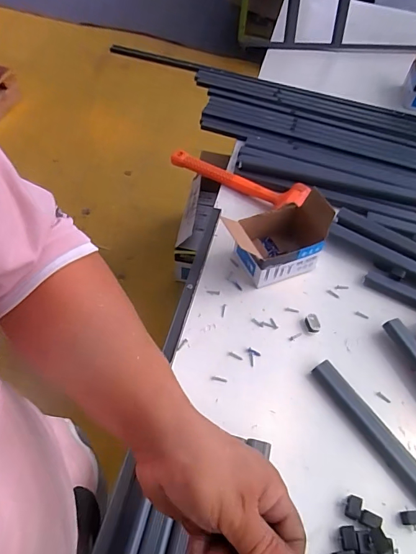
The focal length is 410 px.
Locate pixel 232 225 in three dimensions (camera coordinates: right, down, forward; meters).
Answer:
(0.035, -0.071, 0.577)

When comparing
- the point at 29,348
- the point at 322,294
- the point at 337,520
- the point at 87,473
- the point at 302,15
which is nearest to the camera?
the point at 29,348

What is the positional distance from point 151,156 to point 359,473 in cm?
196.6

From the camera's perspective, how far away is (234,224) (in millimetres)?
581

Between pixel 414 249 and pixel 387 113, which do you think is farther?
pixel 387 113

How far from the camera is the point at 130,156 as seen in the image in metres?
2.186

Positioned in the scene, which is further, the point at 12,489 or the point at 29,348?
the point at 29,348

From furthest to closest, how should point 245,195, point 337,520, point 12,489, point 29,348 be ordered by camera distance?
point 245,195 > point 337,520 > point 29,348 > point 12,489

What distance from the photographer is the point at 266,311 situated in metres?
0.586

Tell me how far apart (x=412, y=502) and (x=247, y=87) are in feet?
2.739

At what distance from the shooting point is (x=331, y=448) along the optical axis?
47.1 cm

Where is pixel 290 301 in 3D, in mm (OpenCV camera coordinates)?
(122, 37, 600)

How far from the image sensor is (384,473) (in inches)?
17.93

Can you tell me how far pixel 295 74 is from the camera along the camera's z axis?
1134 mm

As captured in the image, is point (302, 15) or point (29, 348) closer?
point (29, 348)

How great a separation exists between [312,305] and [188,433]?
38.0cm

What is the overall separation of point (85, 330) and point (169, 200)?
1781mm

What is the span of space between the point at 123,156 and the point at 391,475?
80.25 inches

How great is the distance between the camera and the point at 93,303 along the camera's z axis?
1.039 ft

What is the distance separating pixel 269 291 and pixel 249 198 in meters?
0.195

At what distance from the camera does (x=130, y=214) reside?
2.039m

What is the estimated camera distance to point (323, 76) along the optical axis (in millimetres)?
1146

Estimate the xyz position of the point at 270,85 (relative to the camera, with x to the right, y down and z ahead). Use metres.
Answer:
(0.142, -0.431, 0.948)
